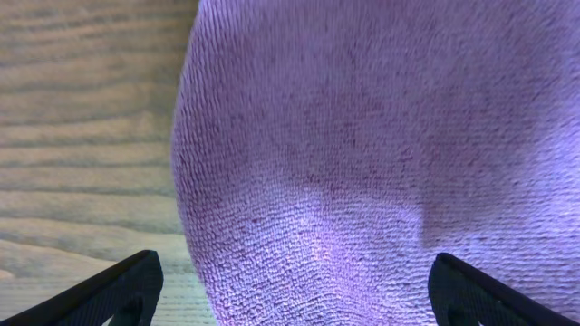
Query: How far must the end effector travel sideways and vertically to aim directly at the purple cloth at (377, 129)? No need to be exact. Don't use digits.
Result: right three centimetres, up four centimetres
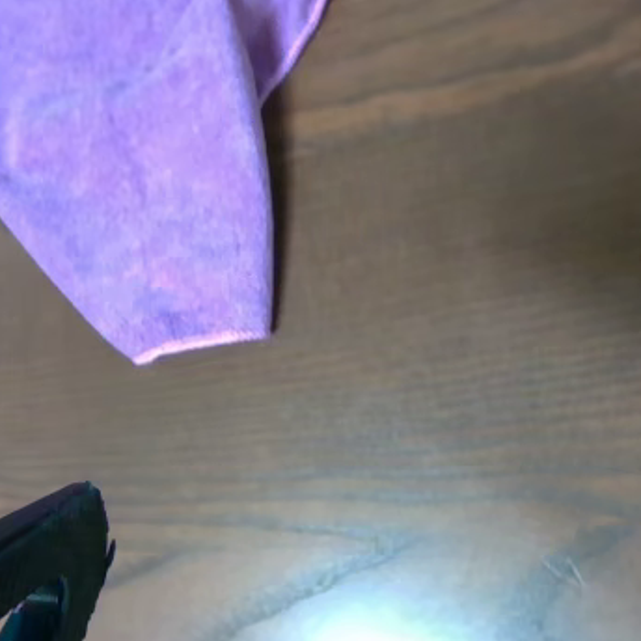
Query: How far must the end effector travel sideways and vertically to aim directly at the purple cloth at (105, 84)? No need to be exact. Don't use digits.
Result: left sixteen centimetres, up five centimetres
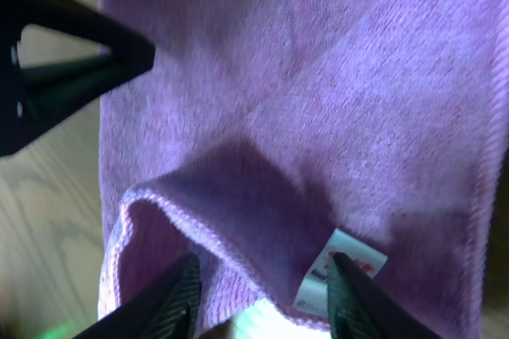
Query: How far must the end effector travel sideways and vertically to aim directly at the purple cloth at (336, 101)? No need to be exact. Don't use digits.
Result: right two centimetres, up five centimetres
